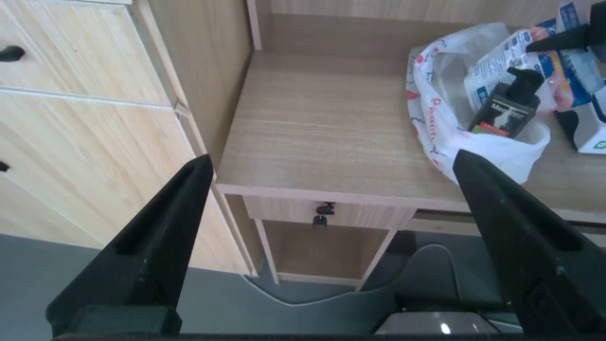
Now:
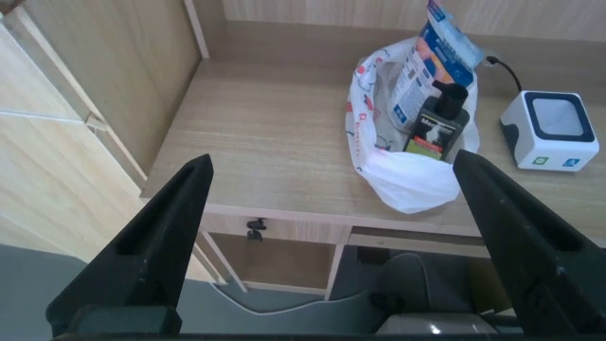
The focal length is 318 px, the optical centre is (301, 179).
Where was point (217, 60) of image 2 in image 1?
[268, 52]
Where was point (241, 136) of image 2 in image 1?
[306, 125]
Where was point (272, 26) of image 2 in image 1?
[317, 19]
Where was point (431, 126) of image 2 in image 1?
[501, 111]
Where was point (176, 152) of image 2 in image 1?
[244, 139]
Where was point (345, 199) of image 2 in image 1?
[415, 183]
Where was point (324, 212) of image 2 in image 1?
[397, 196]
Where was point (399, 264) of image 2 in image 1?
[427, 255]
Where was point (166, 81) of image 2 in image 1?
[229, 72]
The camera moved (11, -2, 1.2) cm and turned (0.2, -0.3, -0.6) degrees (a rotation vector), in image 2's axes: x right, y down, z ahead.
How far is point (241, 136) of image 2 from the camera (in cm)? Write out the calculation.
Same point in image 1: (306, 125)
Lens distortion: small
Without the rotation = (306, 125) rotated by (-0.2, 0.3, 0.6) degrees = (308, 126)
Parallax in x = 308 - 241 = 67 px
Pixels from centre = 308 - 301 = 7 px
Depth = (focal length * move right - pixels from centre * move ahead) / parallax = (318 * 11 - 7 * 1.2) / 67 = (3498 - 8.4) / 67 = 3489.6 / 67 = 52.1 cm
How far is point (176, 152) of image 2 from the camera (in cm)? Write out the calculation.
Same point in image 1: (244, 139)
Lens distortion: small
Without the rotation = (244, 139) rotated by (-0.2, 0.3, 0.6) degrees = (246, 140)
Parallax in x = 246 - 176 = 70 px
Pixels from centre = 246 - 301 = -55 px
Depth = (focal length * move right - pixels from centre * move ahead) / parallax = (318 * 11 - (-55) * 1.2) / 70 = (3498 - (-66)) / 70 = 3564 / 70 = 50.9 cm
